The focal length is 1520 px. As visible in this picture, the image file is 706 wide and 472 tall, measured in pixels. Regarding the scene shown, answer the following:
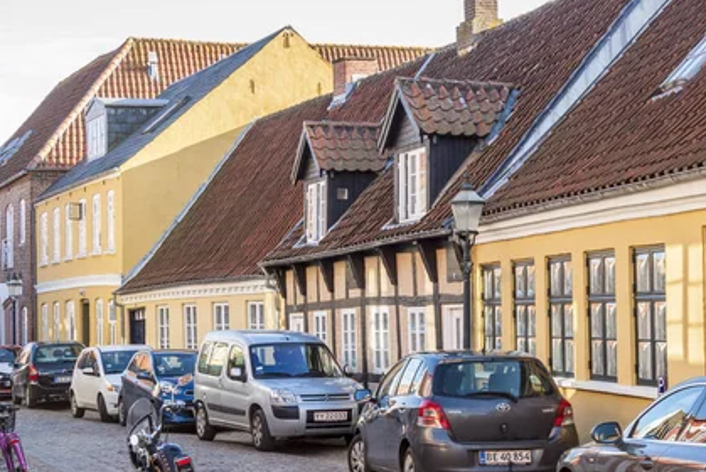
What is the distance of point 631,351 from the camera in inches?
685

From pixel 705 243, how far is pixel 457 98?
9426 mm

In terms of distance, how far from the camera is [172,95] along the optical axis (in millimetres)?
48846

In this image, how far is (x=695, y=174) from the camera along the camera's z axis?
15301 millimetres

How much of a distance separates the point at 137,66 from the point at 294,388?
3332cm

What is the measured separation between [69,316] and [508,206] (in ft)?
103

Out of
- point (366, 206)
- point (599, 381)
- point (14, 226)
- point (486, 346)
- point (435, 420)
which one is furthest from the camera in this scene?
point (14, 226)

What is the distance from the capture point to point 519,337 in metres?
20.6

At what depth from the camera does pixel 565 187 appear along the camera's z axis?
731 inches

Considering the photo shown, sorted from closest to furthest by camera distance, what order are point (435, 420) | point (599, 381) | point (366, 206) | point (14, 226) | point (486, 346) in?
point (435, 420), point (599, 381), point (486, 346), point (366, 206), point (14, 226)

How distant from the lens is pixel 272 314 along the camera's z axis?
32.2m

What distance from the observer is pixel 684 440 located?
9.10m

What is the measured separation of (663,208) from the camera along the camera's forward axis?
16368 mm

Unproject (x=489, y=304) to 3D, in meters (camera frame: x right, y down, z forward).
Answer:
(1.95, 0.97, 21.63)

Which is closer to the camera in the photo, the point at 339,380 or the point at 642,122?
the point at 642,122

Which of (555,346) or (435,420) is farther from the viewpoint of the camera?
(555,346)

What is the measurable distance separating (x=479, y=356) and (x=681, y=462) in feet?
19.5

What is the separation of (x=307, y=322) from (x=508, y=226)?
1010cm

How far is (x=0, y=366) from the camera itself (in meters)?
41.4

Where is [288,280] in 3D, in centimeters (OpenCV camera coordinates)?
(-130, 91, 3087)

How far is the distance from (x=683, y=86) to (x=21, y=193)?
3877cm

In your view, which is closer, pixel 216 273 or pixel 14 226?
pixel 216 273

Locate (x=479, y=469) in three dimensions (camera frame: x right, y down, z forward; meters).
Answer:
(1.18, 2.17, 14.08)
